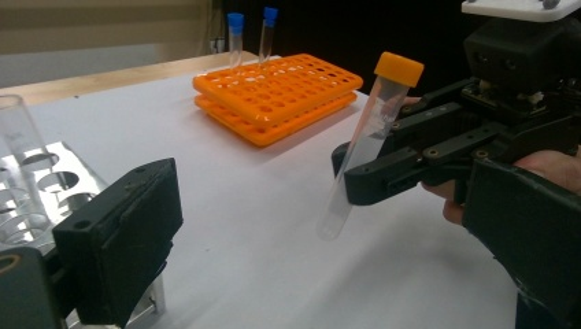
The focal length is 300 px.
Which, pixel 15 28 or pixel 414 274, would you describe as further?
pixel 15 28

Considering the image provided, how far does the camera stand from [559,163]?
0.487 feet

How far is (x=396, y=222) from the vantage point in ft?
0.959

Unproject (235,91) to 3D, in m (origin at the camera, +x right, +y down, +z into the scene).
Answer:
(-0.066, -0.087, 0.354)

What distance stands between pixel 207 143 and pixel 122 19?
149.2 centimetres

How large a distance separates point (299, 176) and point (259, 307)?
0.500ft

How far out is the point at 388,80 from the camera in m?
0.135

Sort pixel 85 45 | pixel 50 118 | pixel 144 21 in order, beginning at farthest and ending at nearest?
pixel 144 21
pixel 85 45
pixel 50 118

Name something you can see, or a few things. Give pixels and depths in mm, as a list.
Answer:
- orange-capped tube (366, 140): 151 mm

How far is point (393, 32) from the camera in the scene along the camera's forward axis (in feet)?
3.287

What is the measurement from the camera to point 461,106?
0.625 feet

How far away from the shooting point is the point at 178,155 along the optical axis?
314mm

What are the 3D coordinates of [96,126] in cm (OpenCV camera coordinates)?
(-21.4, -4.2, 32.7)

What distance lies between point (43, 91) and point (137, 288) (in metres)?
0.462

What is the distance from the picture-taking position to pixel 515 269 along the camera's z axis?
0.240ft

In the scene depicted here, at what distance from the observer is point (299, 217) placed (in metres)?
0.275

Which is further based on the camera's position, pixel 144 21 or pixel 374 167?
pixel 144 21

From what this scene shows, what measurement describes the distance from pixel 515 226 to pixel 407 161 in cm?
8.4
